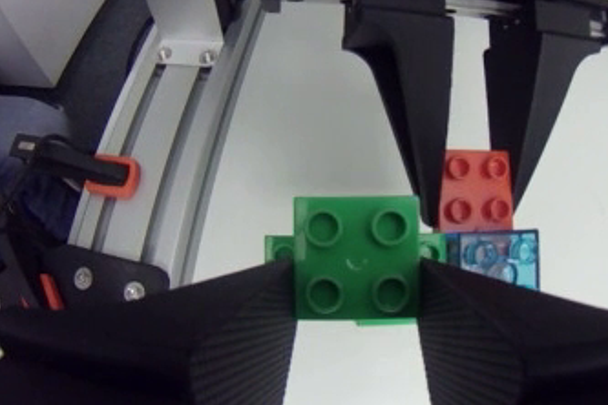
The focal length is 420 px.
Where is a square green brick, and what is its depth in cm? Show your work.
Position in the image: (356, 241)
Endpoints: (294, 258), (419, 258)
Size in pixels = 419 - 294 = 125 px
Physical size ≈ 3.1 cm
Depth = focal length * physical size / size in pixels = 420 * 3.1 / 125 = 10.4 cm
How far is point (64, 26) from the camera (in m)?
1.10
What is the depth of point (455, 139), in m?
0.33
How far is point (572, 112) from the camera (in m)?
0.36
